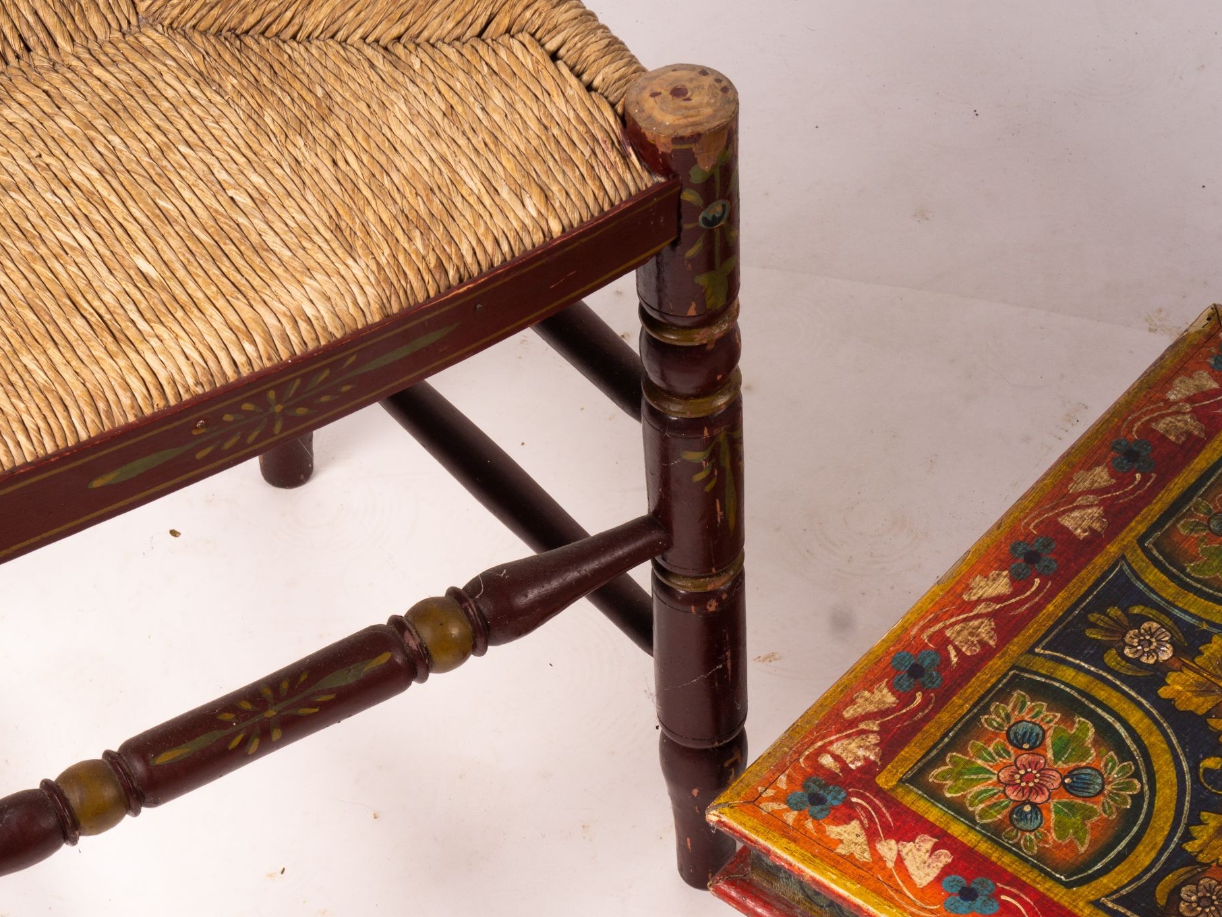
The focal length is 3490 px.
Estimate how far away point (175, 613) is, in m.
1.779
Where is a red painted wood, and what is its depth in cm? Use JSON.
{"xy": [197, 434], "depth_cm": 133.6}
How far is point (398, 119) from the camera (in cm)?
138.2
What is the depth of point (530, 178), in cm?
136.6
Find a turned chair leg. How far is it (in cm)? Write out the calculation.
Location: (692, 448)
Endpoints: (686, 65), (699, 884)
Apparent span = √((699 - 686)² + (884 - 65)²) = 819 px
Actual span ≈ 33.9 cm
Distance = focal length × actual span / apparent span = 3490 × 33.9 / 819 = 144.5 cm
